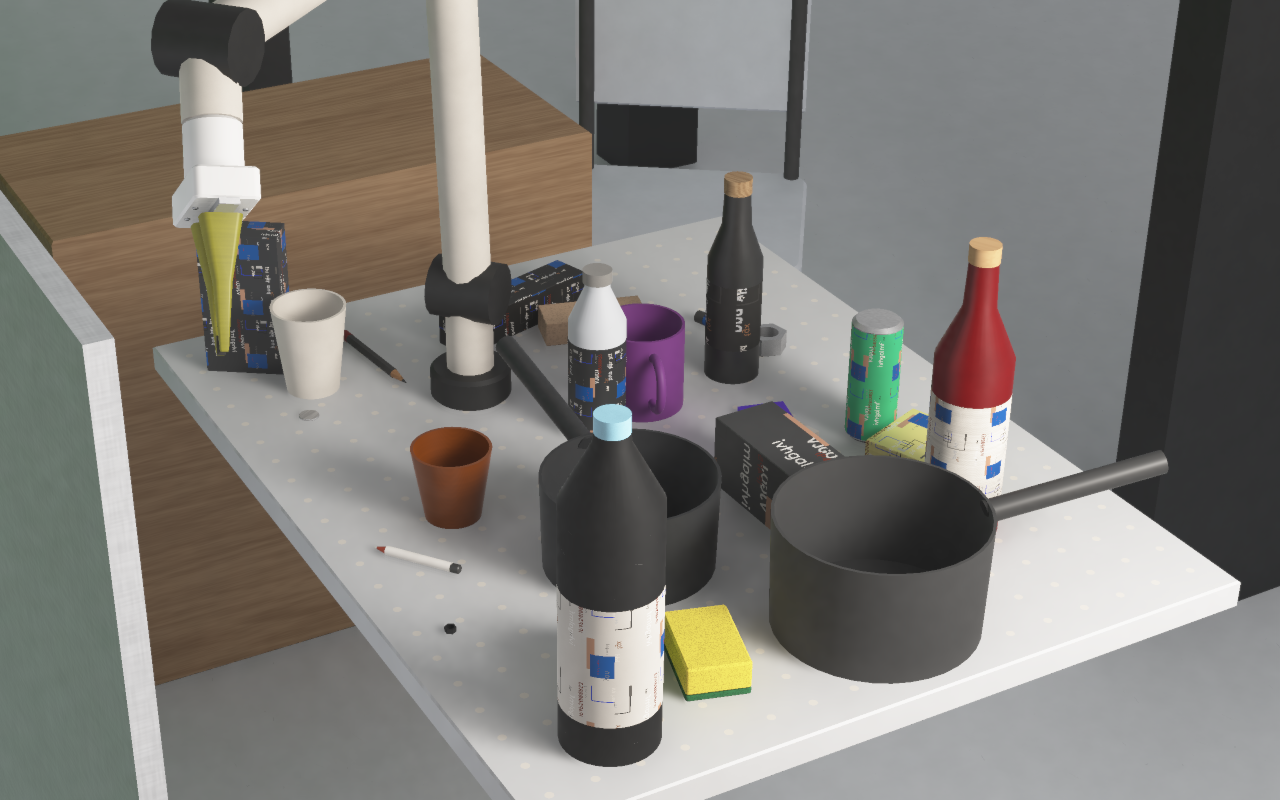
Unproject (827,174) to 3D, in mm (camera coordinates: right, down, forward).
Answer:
(445, -535, 5248)

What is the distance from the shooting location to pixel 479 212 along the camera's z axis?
88.34 inches

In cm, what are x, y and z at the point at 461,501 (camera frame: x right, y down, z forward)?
(-17.1, 9.7, 211.9)

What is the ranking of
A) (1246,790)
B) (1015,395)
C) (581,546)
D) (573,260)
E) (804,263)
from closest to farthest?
(581,546)
(573,260)
(1246,790)
(1015,395)
(804,263)

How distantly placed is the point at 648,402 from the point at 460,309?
0.218m

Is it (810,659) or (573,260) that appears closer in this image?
(810,659)

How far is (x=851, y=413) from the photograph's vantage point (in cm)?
228.3

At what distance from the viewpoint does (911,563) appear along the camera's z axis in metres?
2.086

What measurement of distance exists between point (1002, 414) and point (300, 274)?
148.0 centimetres

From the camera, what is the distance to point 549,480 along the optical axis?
82.13 inches

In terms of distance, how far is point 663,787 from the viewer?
1.806 m

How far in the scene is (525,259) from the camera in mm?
3462

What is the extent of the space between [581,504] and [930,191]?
140.58 inches

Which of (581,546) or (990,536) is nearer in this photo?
(581,546)

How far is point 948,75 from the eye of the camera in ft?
19.110

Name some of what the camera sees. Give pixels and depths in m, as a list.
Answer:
- bottle [610, 599]: 1.744 m

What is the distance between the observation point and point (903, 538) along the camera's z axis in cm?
207.8

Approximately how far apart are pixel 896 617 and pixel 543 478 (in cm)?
37.1
